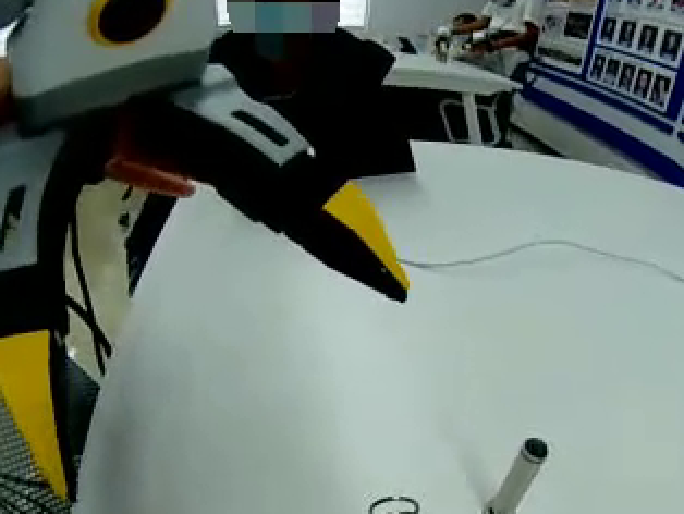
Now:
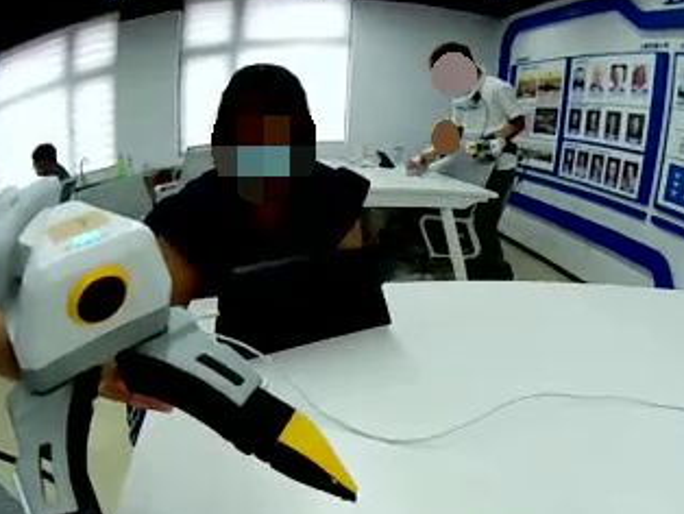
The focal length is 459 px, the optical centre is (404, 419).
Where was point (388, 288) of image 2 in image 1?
[414, 143]
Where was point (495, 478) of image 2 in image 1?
[520, 309]
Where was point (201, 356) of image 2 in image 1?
[238, 112]
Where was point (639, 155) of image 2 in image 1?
[672, 71]
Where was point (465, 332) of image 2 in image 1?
[489, 186]
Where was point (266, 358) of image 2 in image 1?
hidden
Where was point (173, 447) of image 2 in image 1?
[181, 268]
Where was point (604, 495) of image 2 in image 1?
[630, 342]
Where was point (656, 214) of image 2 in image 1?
out of view
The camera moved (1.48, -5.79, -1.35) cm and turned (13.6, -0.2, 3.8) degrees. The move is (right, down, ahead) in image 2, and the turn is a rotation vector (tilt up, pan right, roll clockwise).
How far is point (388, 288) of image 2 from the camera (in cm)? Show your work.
In image 1: (414, 143)
Lens distortion: too large to triangulate
Estimated depth ≈ 73.2 cm
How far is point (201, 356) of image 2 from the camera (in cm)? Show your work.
In image 1: (238, 112)
Lens distortion: too large to triangulate
Estimated depth ≈ 20.3 cm
